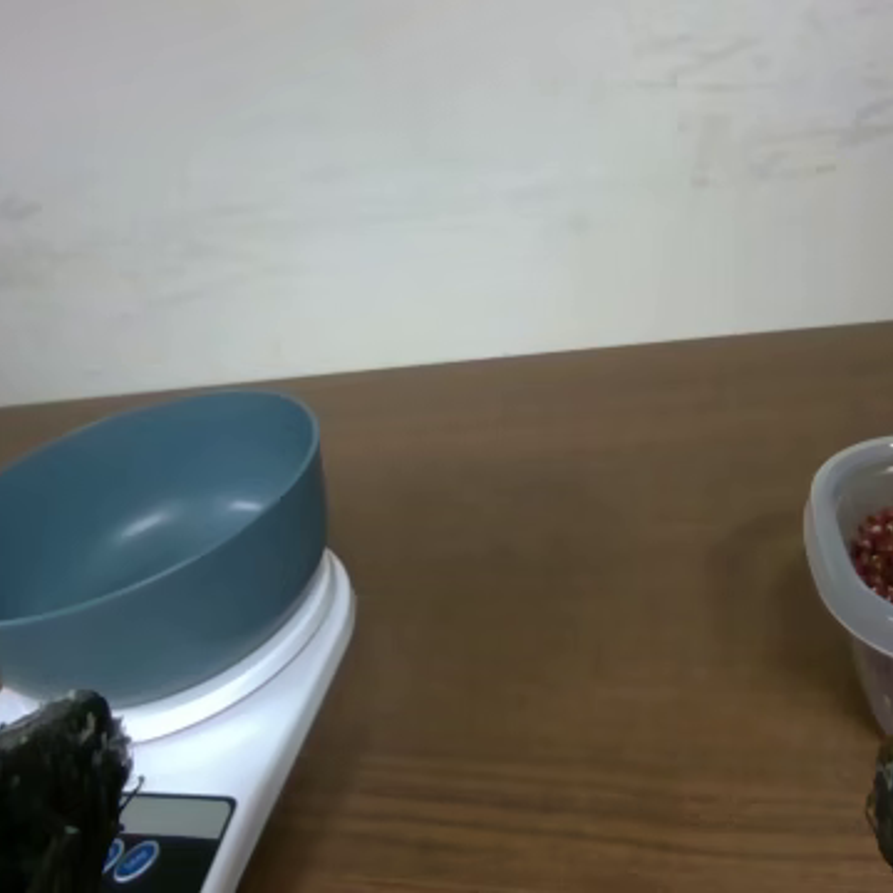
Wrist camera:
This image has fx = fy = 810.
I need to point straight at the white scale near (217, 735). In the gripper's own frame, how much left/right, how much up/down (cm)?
left by 11, then down by 16

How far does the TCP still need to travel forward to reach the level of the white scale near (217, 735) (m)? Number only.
0.16

